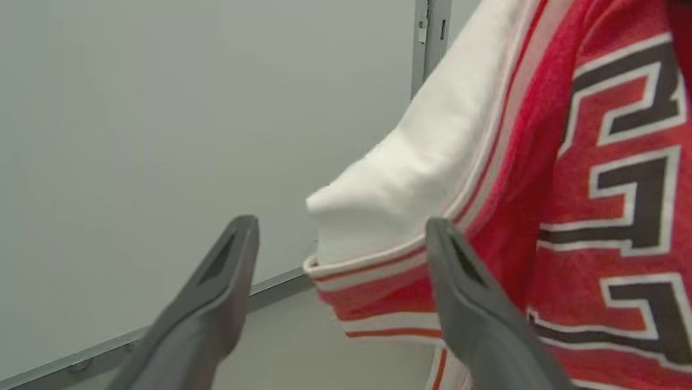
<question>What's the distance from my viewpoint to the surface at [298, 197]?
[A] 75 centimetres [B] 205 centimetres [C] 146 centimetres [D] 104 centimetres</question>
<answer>A</answer>
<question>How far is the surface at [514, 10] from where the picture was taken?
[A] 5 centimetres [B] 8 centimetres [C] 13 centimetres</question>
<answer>C</answer>
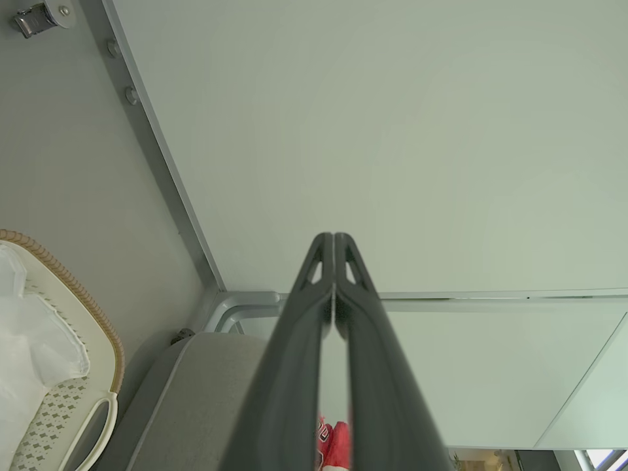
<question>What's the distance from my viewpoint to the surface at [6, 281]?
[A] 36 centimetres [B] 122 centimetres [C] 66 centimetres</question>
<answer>A</answer>
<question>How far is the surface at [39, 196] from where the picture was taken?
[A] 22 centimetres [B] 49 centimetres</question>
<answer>B</answer>
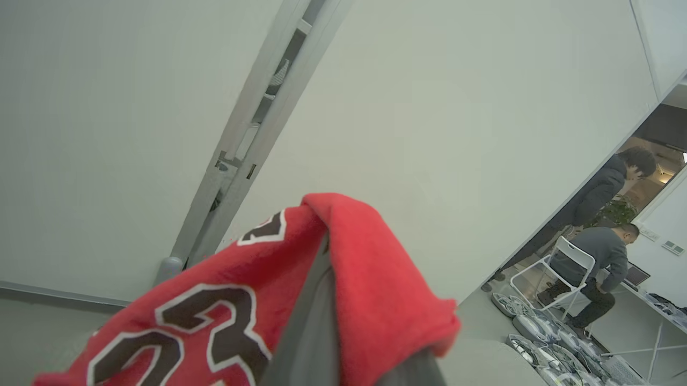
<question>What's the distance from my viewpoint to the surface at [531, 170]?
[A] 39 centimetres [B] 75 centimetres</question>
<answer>B</answer>
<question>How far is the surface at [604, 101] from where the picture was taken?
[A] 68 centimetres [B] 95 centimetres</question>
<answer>A</answer>
